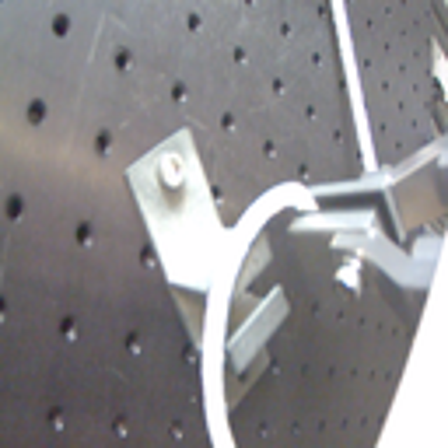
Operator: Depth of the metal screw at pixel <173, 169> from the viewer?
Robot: 0.127 m.
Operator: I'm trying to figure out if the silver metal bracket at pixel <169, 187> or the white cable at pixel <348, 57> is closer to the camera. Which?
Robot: The silver metal bracket.
